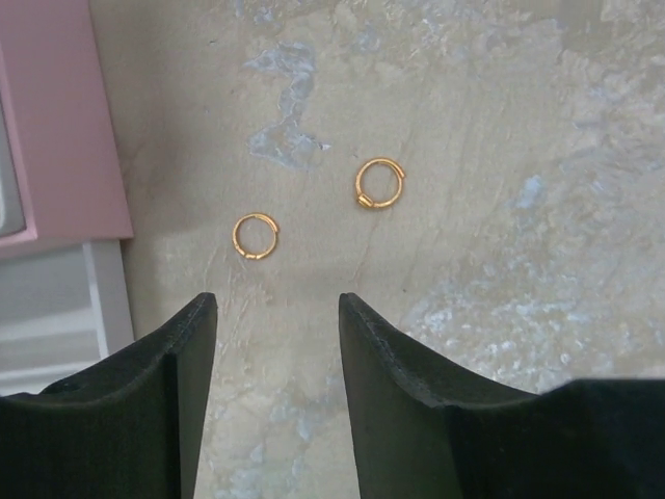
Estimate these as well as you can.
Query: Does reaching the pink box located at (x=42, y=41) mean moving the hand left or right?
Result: left
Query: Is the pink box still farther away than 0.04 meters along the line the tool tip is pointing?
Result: yes
